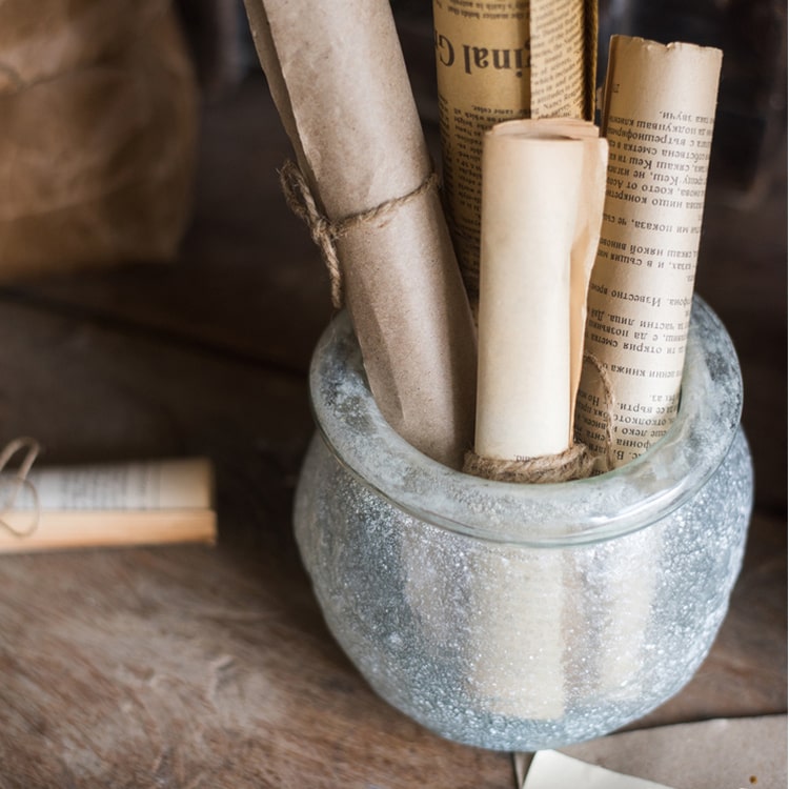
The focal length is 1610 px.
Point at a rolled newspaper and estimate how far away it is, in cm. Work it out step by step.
Pixel: (644, 288)
Edge pixels: (618, 688), (665, 46)
Size in pixels = sqrt((665 - 618)**2 + (688 - 46)**2) = 644 px
Real size ~ 18.4 cm
Depth = focal length * real size / size in pixels = 1610 * 18.4 / 644 = 46.0 cm
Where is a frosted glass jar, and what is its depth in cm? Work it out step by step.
Pixel: (525, 561)
Edge pixels: (307, 567), (740, 558)
Size in pixels = sqrt((740 - 307)**2 + (567 - 558)**2) = 433 px
Real size ~ 12.8 cm
Depth = focal length * real size / size in pixels = 1610 * 12.8 / 433 = 47.6 cm
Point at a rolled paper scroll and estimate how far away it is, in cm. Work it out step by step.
Pixel: (532, 384)
Edge pixels: (520, 716), (541, 123)
Size in pixels = sqrt((541 - 520)**2 + (716 - 123)**2) = 593 px
Real size ~ 16.5 cm
Depth = focal length * real size / size in pixels = 1610 * 16.5 / 593 = 44.8 cm
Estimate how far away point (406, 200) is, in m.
0.452
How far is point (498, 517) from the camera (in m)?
0.450
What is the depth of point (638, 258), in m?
0.461
